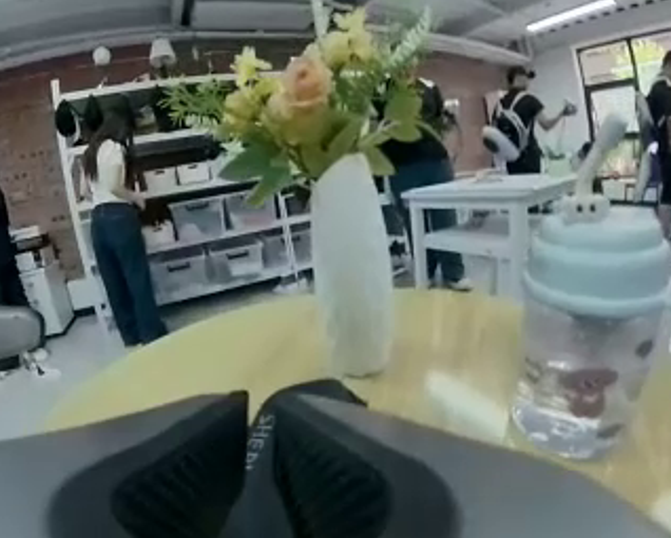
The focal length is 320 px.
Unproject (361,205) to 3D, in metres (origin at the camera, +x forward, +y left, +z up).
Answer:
(0.267, -0.023, 0.053)

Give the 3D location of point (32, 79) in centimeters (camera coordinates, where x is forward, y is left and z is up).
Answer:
(176.7, 271.7, 173.5)

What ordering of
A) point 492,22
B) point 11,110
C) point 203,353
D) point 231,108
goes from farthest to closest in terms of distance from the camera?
point 492,22
point 11,110
point 203,353
point 231,108

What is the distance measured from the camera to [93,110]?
1729mm

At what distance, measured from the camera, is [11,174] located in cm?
188.2

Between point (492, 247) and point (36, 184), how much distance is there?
3.482 metres

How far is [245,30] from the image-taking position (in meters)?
2.651

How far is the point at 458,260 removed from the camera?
2156mm

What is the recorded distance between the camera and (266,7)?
233.0cm

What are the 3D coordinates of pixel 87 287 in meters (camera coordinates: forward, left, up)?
(2.430, 2.313, -0.232)

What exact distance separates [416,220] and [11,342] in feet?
4.917

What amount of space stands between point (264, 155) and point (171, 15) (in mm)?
3323

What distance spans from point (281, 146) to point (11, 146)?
3412mm

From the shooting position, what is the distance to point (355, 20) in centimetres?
22.7

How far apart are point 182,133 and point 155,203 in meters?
0.648

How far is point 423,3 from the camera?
10.526 ft

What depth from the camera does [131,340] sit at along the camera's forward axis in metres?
1.866

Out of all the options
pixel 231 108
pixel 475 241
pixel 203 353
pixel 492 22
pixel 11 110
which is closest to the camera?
pixel 231 108

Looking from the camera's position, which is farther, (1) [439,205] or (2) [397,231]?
(2) [397,231]

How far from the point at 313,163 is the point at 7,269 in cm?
263.8

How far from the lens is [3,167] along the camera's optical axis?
1824mm

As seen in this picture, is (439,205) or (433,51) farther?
(433,51)
